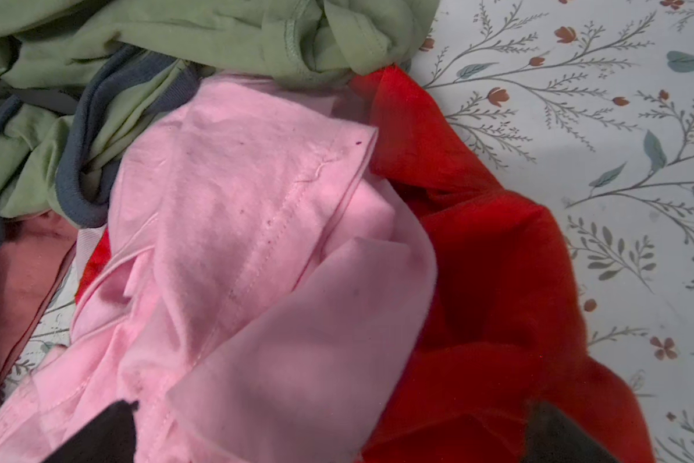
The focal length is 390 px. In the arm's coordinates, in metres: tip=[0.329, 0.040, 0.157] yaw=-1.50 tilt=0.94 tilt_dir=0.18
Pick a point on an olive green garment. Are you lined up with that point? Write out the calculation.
Olive green garment: pixel (295, 13)
Going straight down, the gripper lands at: (339, 421)
Error right in the picture ≈ -0.032 m
Error up in the picture ≈ 0.219 m
Picture right, in the arm's axes = (cos(yaw), sin(yaw)) = (cos(-1.50), sin(-1.50)) = (0.071, -0.997)
Picture up, in the arm's axes = (-sin(yaw), cos(yaw)) = (0.997, 0.071)
Move = error right * picture right + error up * picture up = -0.032 * (0.071, -0.997) + 0.219 * (0.997, 0.071) = (0.216, 0.047) m
Goal = tip + move = (0.329, 0.040) + (0.216, 0.047) = (0.545, 0.087) m
Length of the move = sqrt(0.216^2 + 0.047^2) = 0.221 m
Lined up (within 0.02 m)? 0.221 >= 0.02, so no
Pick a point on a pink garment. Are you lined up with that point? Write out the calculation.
Pink garment: pixel (260, 430)
Going straight down, the gripper lands at: (339, 421)
Error right in the picture ≈ -0.024 m
Error up in the picture ≈ -0.002 m
Picture right, in the arm's axes = (cos(yaw), sin(yaw)) = (cos(-1.50), sin(-1.50)) = (0.071, -0.997)
Picture up, in the arm's axes = (-sin(yaw), cos(yaw)) = (0.997, 0.071)
Move = error right * picture right + error up * picture up = -0.024 * (0.071, -0.997) + (-0.002) * (0.997, 0.071) = (-0.004, 0.024) m
Goal = tip + move = (0.329, 0.040) + (-0.004, 0.024) = (0.325, 0.064) m
Length of the move = sqrt((-0.004)^2 + 0.024^2) = 0.024 m
Lined up (within 0.02 m)? 0.024 >= 0.02, so no
